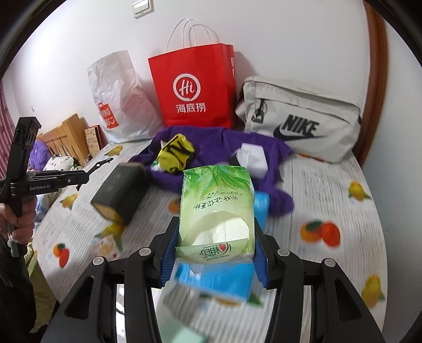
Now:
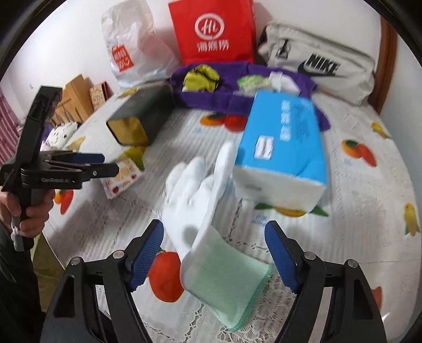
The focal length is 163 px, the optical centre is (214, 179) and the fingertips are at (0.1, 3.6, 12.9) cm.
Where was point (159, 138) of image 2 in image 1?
[134, 219]
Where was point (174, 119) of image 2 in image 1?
[148, 199]
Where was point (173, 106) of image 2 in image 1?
[148, 184]
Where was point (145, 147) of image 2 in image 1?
[124, 226]
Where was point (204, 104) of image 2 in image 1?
[172, 188]
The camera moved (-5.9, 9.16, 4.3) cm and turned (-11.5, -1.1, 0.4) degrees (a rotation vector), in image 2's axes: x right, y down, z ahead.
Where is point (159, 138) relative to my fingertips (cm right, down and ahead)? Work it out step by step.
Same point in image 1: (134, 219)
Lens distortion: too large to triangulate
Depth ≈ 26.0 cm
Right of the camera ≈ -9.4 cm
Down from the camera ≈ -7.0 cm
From the fingertips = (right, down, depth) - fingertips = (-9.4, -7.0, 26.0) - (0.1, 3.6, 12.9) = (-9.5, -10.6, 13.1) cm
Would closing now pinch that exact spot? no
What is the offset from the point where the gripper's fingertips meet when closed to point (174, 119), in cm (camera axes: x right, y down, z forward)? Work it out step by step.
Same point in image 1: (148, 199)
Lens distortion: too large to triangulate
Depth ≈ 28.6 cm
Right of the camera ≈ -7.6 cm
Down from the camera ≈ -11.2 cm
From the fingertips = (right, down, depth) - fingertips = (-7.6, -11.2, 28.6) - (0.1, 3.6, 12.9) = (-7.7, -14.8, 15.7) cm
Would closing now pinch that exact spot? no
